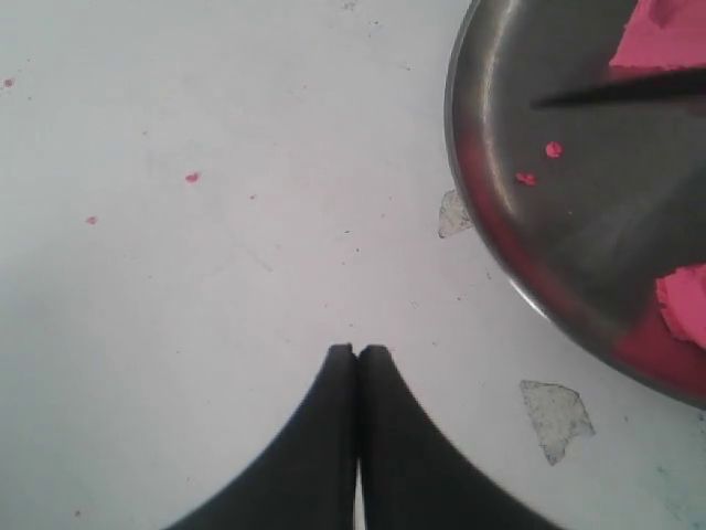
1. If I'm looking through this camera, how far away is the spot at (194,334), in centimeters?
Approximately 26.2cm.
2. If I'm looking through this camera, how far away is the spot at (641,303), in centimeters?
Approximately 21.3cm.
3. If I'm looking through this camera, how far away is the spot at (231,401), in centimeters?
Approximately 24.7cm.
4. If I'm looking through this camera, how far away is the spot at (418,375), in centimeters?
Approximately 23.0cm.
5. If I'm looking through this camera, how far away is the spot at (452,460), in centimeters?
Approximately 7.4cm.
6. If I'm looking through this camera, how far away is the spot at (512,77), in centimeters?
Approximately 25.5cm.
